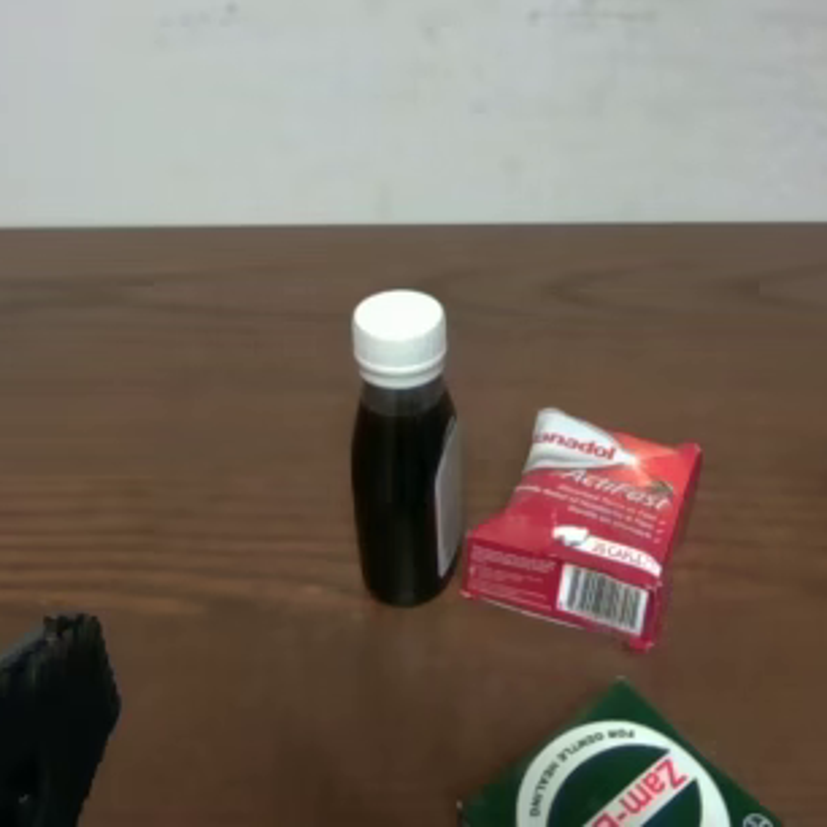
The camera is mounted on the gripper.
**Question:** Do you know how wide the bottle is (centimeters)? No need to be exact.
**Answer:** About 4 centimetres.

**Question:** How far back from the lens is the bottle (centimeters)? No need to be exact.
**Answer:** Roughly 29 centimetres.

